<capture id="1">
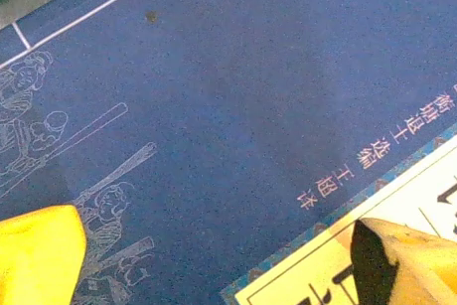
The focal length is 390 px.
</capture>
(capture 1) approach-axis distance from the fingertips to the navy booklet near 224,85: 2.7 cm.
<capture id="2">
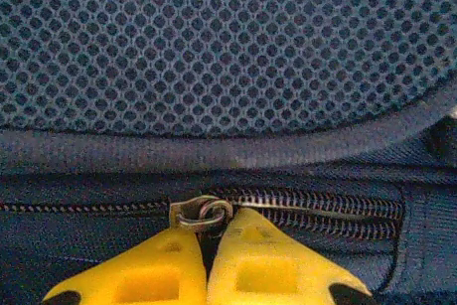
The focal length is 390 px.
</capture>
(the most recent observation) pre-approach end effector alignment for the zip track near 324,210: 2.7 cm to the right and 0.6 cm up.
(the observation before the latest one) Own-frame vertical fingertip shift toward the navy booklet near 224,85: Up.
